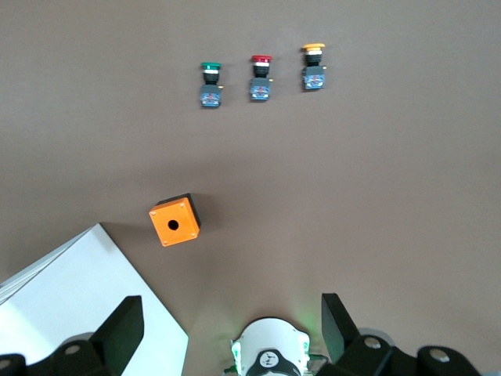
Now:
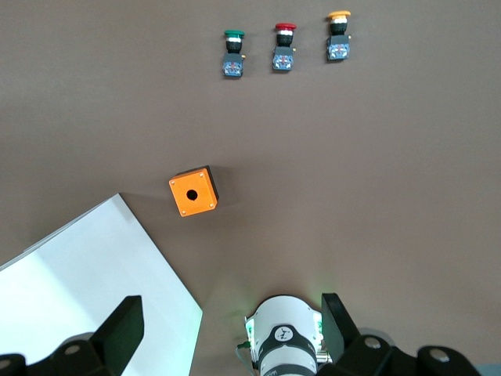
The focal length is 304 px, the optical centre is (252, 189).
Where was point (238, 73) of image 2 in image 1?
[216, 103]
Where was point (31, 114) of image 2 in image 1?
[6, 146]
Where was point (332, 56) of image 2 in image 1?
[308, 86]
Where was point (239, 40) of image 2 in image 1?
[216, 71]
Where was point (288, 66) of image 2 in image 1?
[265, 96]
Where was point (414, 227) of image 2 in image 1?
[394, 247]
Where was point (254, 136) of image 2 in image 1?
[234, 164]
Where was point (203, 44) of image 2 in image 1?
[180, 75]
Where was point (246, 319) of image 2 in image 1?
[233, 342]
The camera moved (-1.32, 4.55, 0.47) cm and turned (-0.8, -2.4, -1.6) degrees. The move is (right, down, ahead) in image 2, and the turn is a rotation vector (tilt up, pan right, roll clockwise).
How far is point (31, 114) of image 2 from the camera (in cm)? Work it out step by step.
In image 1: (6, 146)
Lens distortion: small
With the camera's turn undone = (6, 146) rotated by (0.8, 2.4, 1.6) degrees = (27, 137)
Parallax in y = 137 − 114 = 23 px
Pixels from centre = 137 − 189 = -52 px
Depth = (focal length × move down − pixels from centre × move ahead) / parallax = (304 × 4.55 − (-52) × 0.47) / 23 = (1383.2 − (-24.44)) / 23 = 1407.64 / 23 = 61.2 cm
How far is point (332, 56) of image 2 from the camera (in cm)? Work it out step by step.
In image 1: (308, 86)
Lens distortion: small
With the camera's turn undone = (308, 86) rotated by (0.8, 2.4, 1.6) degrees = (325, 82)
Parallax in y = 82 − 56 = 26 px
Pixels from centre = 82 − 189 = -107 px
Depth = (focal length × move down − pixels from centre × move ahead) / parallax = (304 × 4.55 − (-107) × 0.47) / 26 = (1383.2 − (-50.29)) / 26 = 1433.49 / 26 = 55.1 cm
